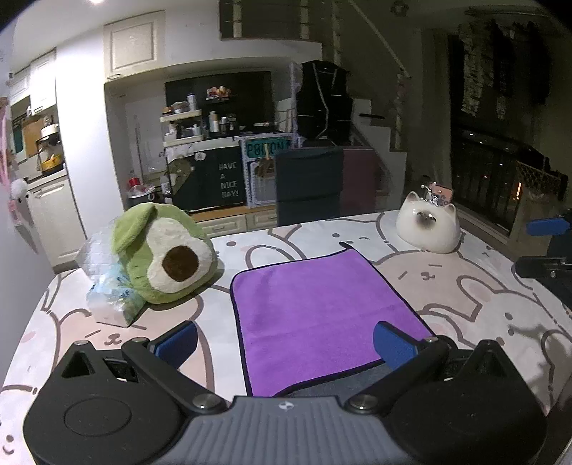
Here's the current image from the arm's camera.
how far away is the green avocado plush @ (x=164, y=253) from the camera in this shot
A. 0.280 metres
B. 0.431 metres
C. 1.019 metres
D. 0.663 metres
B. 0.431 metres
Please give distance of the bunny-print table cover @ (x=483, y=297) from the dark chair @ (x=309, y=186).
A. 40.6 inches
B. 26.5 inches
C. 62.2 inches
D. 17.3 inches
A. 40.6 inches
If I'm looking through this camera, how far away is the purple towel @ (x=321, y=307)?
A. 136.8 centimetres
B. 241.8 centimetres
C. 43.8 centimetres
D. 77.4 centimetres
C. 43.8 centimetres
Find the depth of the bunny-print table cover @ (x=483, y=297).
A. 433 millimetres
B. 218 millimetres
A. 433 millimetres
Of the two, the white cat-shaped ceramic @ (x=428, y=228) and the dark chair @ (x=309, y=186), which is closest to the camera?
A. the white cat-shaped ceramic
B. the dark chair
A. the white cat-shaped ceramic
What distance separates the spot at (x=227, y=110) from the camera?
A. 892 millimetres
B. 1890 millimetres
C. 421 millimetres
B. 1890 millimetres
